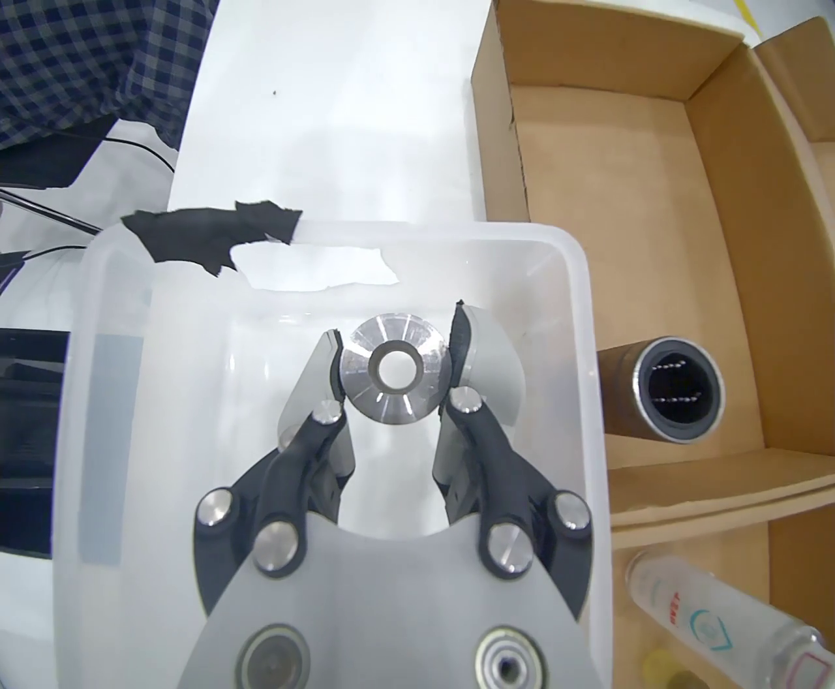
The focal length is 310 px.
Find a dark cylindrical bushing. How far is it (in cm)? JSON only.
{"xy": [662, 388], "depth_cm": 16.2}
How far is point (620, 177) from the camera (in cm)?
23.8
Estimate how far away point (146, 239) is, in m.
0.12
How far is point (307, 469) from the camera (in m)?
0.07
